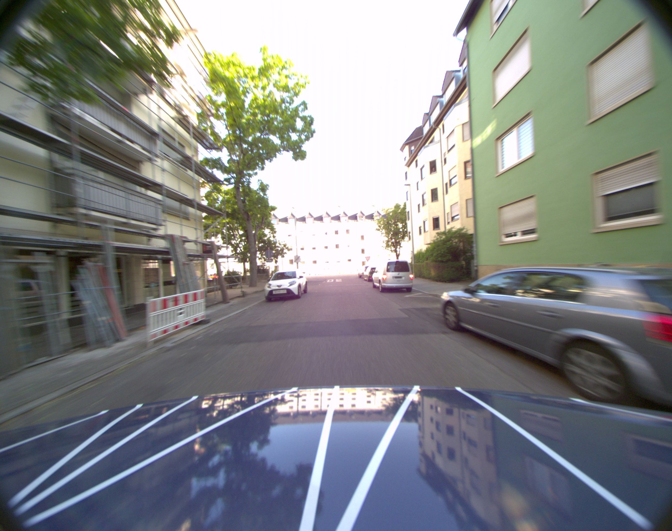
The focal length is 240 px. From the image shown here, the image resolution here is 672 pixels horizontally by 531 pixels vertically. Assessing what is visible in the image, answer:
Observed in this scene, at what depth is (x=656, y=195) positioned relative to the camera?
5303mm

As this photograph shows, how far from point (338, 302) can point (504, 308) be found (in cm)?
730

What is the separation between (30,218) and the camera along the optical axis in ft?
17.4

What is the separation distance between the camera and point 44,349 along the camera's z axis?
550 centimetres

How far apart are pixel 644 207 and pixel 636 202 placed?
21 centimetres

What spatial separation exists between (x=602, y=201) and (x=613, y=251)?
1.41 meters

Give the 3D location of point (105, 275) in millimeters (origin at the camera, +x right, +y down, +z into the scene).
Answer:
(-5878, 187, 5980)

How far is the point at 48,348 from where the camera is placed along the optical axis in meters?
5.52

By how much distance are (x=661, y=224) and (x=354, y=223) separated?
158 feet

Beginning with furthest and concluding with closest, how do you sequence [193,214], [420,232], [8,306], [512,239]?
1. [420,232]
2. [193,214]
3. [512,239]
4. [8,306]

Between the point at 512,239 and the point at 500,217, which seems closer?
the point at 500,217

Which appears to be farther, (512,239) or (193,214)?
(193,214)

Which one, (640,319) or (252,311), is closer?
(640,319)

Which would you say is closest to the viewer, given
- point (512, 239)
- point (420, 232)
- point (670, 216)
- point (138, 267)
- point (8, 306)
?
point (8, 306)

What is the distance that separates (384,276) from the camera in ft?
41.5

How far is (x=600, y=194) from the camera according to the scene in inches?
248

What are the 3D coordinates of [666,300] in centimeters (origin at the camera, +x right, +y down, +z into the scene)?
(316, 31, 227)

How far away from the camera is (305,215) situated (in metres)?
53.9

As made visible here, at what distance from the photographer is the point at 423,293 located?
42.6ft

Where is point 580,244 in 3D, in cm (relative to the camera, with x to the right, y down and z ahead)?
(703, -68, 682)

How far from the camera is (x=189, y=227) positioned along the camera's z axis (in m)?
12.8

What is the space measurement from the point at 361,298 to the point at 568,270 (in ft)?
24.6

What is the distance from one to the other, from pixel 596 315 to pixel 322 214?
53425mm
